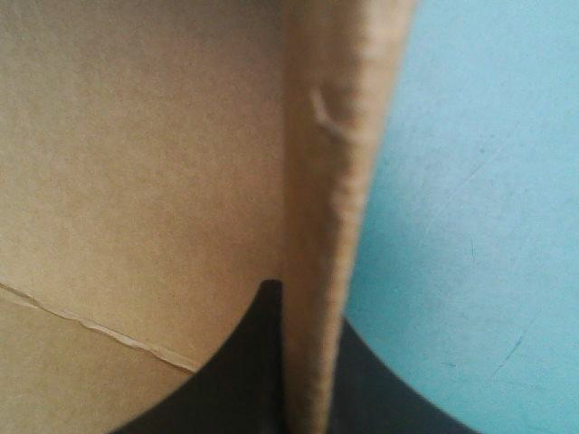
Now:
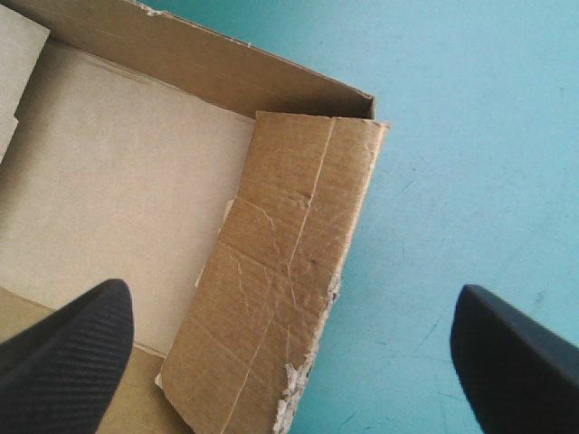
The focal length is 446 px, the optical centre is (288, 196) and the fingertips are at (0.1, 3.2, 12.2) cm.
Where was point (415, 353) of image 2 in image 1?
[494, 377]
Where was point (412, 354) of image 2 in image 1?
[489, 379]
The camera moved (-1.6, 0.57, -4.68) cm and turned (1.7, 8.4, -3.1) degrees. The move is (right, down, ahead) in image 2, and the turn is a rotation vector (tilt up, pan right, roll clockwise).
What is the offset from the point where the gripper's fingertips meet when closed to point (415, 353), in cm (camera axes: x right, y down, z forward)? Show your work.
Same point in image 1: (494, 377)
Lens distortion: small
With the camera's turn undone = (494, 377) rotated by (-1.7, -8.4, 3.1) degrees = (411, 391)
Shift in y = 391 - 353 = 38 px
Pixels from centre = 391 - 196 = 195 px
Depth = (focal length · move down - pixels from centre · move ahead) / shift = (446 · 0.57 - 195 · (-4.68)) / 38 = (254.22 - (-912.6)) / 38 = 1166.82 / 38 = 30.7 cm
Right of the camera = (x - centre x) · depth / focal length = (415 - 288) · 30.7 / 446 = 8.7 cm
Down from the camera = (y - centre y) · depth / focal length = (353 - 196) · 30.7 / 446 = 10.8 cm
Offset = (right, down, depth) - fingertips = (8.7, 10.8, 30.7) - (0.1, 3.2, 12.2) = (8.6, 7.6, 18.5) cm
Would the fingertips close on that exact spot? no
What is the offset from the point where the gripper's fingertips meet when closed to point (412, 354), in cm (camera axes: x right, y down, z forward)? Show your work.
Same point in image 1: (489, 379)
Lens distortion: small
With the camera's turn undone = (489, 379) rotated by (-1.7, -8.4, 3.1) degrees = (407, 393)
Shift in y = 393 - 354 = 39 px
Pixels from centre = 393 - 196 = 197 px
Depth = (focal length · move down - pixels from centre · move ahead) / shift = (446 · 0.57 - 197 · (-4.68)) / 39 = (254.22 - (-921.96)) / 39 = 1176.18 / 39 = 30.2 cm
Right of the camera = (x - centre x) · depth / focal length = (412 - 288) · 30.2 / 446 = 8.4 cm
Down from the camera = (y - centre y) · depth / focal length = (354 - 196) · 30.2 / 446 = 10.7 cm
Offset = (right, down, depth) - fingertips = (8.4, 10.7, 30.2) - (0.1, 3.2, 12.2) = (8.3, 7.5, 18.0) cm
Would the fingertips close on that exact spot? no
